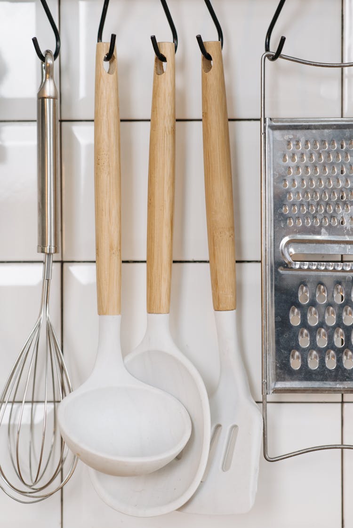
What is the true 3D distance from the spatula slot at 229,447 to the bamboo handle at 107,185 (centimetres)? 20.0 centimetres.
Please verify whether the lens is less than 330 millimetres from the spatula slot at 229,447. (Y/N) N.
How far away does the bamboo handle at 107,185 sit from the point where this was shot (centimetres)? 48.2 centimetres.
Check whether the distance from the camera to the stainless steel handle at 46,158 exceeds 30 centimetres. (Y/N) Y.
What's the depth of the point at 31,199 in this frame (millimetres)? 518 millimetres.
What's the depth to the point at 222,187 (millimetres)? 484 millimetres.
